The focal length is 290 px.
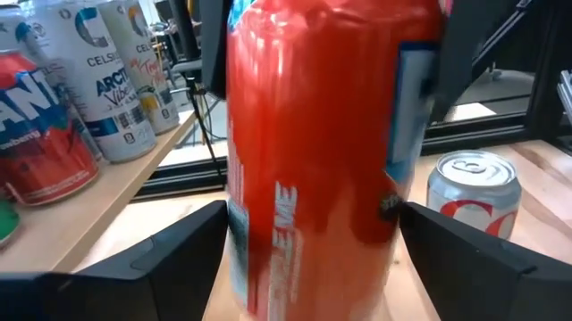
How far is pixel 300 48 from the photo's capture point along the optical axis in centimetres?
6.6

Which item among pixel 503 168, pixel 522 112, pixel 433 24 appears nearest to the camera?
pixel 433 24

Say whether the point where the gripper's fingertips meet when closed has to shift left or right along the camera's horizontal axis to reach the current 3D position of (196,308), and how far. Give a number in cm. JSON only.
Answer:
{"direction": "left", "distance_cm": 3.6}

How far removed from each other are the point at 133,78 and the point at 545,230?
0.47 metres

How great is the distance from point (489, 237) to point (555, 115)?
1.638ft

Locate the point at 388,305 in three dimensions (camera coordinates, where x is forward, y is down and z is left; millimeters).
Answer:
(269, 133, -93)

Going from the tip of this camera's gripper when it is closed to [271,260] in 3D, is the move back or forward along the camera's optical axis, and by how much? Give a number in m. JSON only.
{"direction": "back", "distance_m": 0.020}

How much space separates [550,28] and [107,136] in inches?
22.06

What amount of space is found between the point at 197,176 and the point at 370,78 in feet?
1.63

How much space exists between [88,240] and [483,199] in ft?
0.94

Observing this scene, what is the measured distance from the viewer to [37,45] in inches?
10.51

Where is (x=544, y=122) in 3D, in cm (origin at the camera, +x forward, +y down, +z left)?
(43.7, -6.2, -39.1)

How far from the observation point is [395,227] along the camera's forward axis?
0.316 feet

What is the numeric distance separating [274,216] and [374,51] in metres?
0.05

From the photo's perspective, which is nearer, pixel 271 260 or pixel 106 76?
pixel 271 260

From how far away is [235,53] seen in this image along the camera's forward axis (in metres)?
0.08

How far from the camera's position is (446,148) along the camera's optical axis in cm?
47.3

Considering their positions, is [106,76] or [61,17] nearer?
[61,17]

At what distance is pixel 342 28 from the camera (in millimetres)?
63

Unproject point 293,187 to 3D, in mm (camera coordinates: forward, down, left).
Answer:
(78, 7, -1)

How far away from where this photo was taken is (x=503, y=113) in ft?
1.65

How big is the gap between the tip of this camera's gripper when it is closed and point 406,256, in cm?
24.9

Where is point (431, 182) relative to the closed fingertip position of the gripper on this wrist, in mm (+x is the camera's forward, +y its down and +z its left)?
(133, -3, -110)

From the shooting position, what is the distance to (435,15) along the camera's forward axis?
69 mm

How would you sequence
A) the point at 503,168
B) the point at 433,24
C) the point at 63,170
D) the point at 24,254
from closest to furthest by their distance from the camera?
the point at 433,24, the point at 24,254, the point at 503,168, the point at 63,170

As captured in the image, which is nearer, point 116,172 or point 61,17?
point 61,17

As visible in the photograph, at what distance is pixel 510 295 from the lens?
0.06 metres
